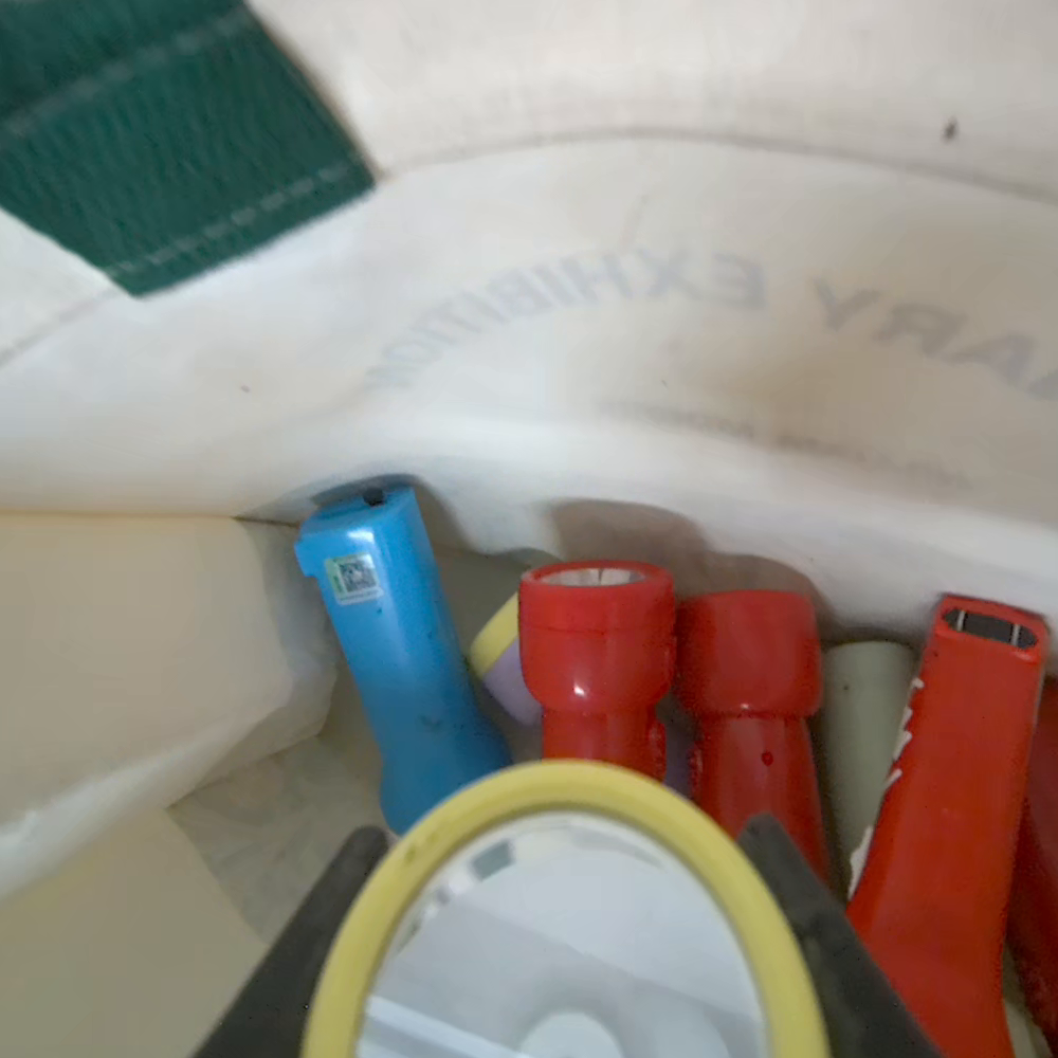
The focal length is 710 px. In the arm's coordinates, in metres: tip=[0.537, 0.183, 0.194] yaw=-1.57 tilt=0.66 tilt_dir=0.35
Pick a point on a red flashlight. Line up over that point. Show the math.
Red flashlight: pixel (591, 608)
Going straight down, the gripper lands at: (668, 710)
Offset right in the picture: about -0.017 m
Offset up in the picture: about 0.027 m
Picture right, in the arm's axes = (cos(yaw), sin(yaw)) = (cos(-1.57), sin(-1.57)) = (0.001, -1.000)
Picture up, in the arm's axes = (-sin(yaw), cos(yaw)) = (1.000, 0.001)
Move = offset right * picture right + offset up * picture up = -0.017 * (0.001, -1.000) + 0.027 * (1.000, 0.001) = (0.027, 0.017) m
New position = tip + move = (0.537, 0.183) + (0.027, 0.017) = (0.564, 0.200) m
Distance to move = sqrt(0.027^2 + 0.017^2) = 0.032 m
Already lined up (within 0.02 m)? 0.032 >= 0.02, so no
